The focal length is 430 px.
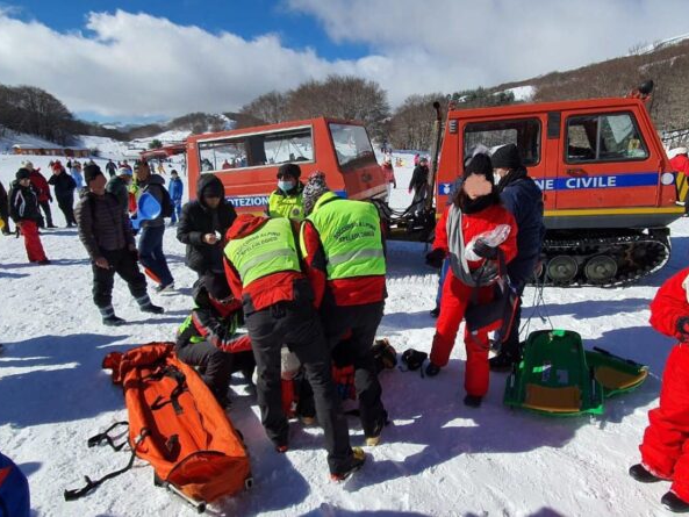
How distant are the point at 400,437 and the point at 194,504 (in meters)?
1.20

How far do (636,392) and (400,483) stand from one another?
1.92 meters

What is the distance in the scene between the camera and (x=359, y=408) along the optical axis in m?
2.67

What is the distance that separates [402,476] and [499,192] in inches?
75.8

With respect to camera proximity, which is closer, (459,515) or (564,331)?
(459,515)

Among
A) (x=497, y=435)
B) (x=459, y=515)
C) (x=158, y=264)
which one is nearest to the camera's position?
(x=459, y=515)

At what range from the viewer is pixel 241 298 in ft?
7.89

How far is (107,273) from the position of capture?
187 inches

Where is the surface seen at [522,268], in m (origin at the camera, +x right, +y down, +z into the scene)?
(1.27, 0.07, 2.92)

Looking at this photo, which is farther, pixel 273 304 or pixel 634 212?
pixel 634 212

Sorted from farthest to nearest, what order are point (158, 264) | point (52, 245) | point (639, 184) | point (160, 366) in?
point (52, 245) > point (158, 264) > point (639, 184) > point (160, 366)

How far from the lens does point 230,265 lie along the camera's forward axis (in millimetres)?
2449

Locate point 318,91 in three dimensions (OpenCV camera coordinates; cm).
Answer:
(-317, -2231, 5762)

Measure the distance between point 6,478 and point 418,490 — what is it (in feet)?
5.95

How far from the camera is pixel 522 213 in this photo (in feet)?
9.56

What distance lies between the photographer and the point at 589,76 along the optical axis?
213ft

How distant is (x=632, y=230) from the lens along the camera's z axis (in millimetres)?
4988

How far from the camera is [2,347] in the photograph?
172 inches

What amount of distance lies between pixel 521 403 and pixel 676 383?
0.96 m

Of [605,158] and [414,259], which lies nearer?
[605,158]

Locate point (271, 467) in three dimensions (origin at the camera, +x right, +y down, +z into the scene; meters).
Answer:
(-0.41, 1.21, 2.54)

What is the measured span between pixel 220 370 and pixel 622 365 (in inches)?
115

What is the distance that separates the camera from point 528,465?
7.74 ft
